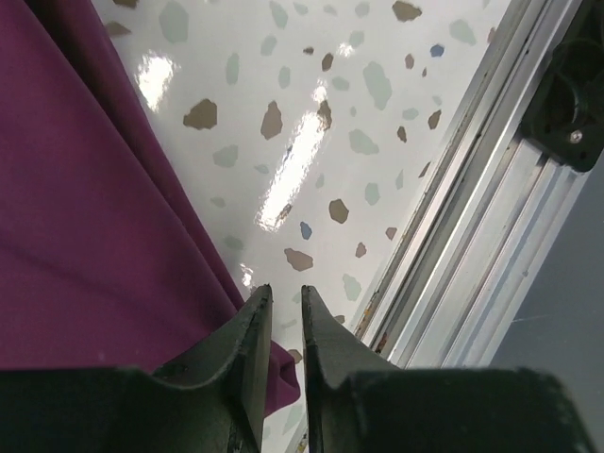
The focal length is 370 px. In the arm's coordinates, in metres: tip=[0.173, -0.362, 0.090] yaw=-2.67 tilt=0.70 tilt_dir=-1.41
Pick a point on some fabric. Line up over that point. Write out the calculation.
Fabric: at (114, 276)
Where the gripper would land: (260, 246)
Offset right in the image ~ -0.077 m
Offset up in the image ~ -0.007 m
Image right, in the arm's axes = (cos(yaw), sin(yaw)) = (cos(-2.67), sin(-2.67)) = (-0.891, -0.454)
Image up, in the arm's axes = (-sin(yaw), cos(yaw)) = (0.454, -0.891)
Move = offset right * image right + offset up * image up = -0.077 * (-0.891, -0.454) + (-0.007) * (0.454, -0.891) = (0.065, 0.041) m
Goal = tip + move = (0.173, -0.362) + (0.065, 0.041) = (0.238, -0.321) m
Length of the move = sqrt(0.065**2 + 0.041**2) = 0.077 m
Already lined up (within 0.02 m)? 0.077 >= 0.02, so no
